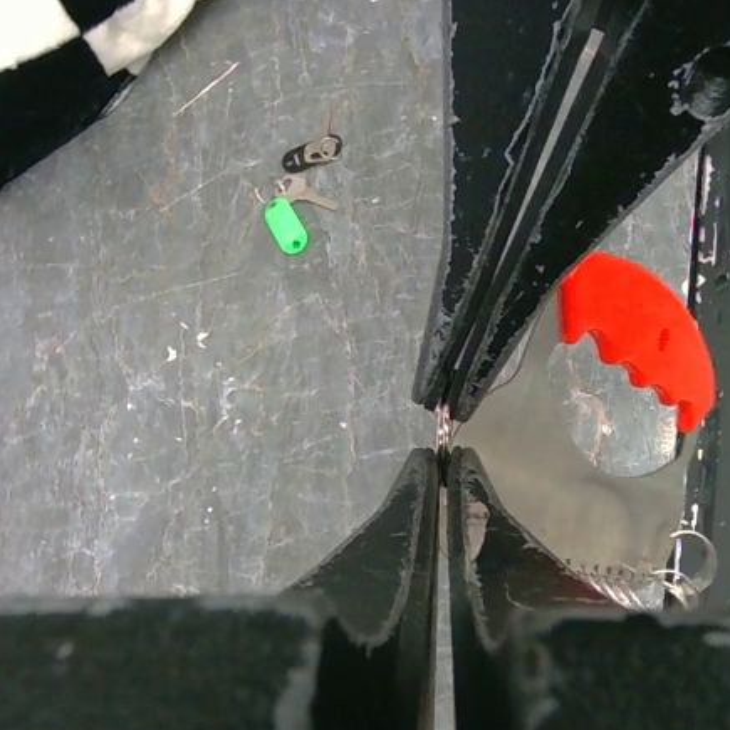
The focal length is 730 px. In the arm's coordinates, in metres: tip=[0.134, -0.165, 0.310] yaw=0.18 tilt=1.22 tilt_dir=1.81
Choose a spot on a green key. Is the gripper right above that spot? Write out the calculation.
Green key: at (286, 227)
Going straight down, the gripper lands at: (540, 568)
Gap right in the image ≈ -0.172 m
Gap up in the image ≈ 0.245 m
Image right, in the arm's axes = (cos(yaw), sin(yaw)) = (cos(0.18), sin(0.18)) = (0.984, 0.179)
Image up, in the arm's axes = (-sin(yaw), cos(yaw)) = (-0.179, 0.984)
Move = gap right × image right + gap up × image up = -0.172 × (0.984, 0.179) + 0.245 × (-0.179, 0.984) = (-0.213, 0.210) m
Target = tip + move = (0.134, -0.165) + (-0.213, 0.210) = (-0.079, 0.045) m
Length of the move = √((-0.213)² + 0.210²) = 0.299 m
Lined up (within 0.02 m)? 0.299 ≥ 0.02, so no
